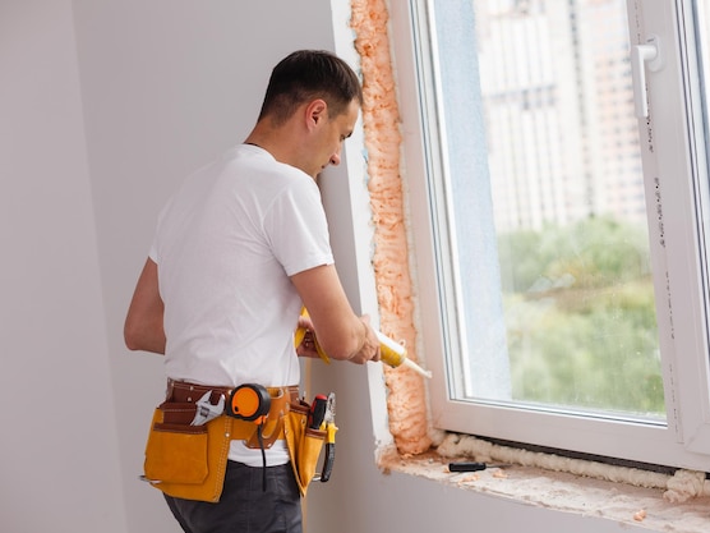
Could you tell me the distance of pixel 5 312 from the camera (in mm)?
3107

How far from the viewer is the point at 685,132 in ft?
5.13

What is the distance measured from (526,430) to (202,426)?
0.72m

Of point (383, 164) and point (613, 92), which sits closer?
point (613, 92)

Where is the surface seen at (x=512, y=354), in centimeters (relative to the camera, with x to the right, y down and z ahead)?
(35, 20, 203)

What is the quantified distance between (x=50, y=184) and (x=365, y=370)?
158cm

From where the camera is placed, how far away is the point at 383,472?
6.84 ft

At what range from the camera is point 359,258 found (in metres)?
2.07

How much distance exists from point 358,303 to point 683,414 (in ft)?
2.49

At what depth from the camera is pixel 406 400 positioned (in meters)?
2.15

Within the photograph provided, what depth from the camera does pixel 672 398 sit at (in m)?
1.64

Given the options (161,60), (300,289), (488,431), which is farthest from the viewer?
(161,60)

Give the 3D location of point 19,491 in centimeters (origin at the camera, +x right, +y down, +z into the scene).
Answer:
(-115, 77, 313)

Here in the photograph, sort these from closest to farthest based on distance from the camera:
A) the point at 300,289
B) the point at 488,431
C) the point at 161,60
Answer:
the point at 300,289
the point at 488,431
the point at 161,60

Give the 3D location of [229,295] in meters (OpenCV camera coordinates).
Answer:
(-0.23, 0.05, 1.66)

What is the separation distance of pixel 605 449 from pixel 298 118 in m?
0.89

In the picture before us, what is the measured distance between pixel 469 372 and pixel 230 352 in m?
0.70

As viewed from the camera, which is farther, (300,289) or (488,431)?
(488,431)

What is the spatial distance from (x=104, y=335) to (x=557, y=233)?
1.84 metres

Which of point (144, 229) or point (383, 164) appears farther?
point (144, 229)

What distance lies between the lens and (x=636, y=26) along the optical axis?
162cm

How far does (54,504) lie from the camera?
315cm

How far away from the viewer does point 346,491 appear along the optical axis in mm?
2210
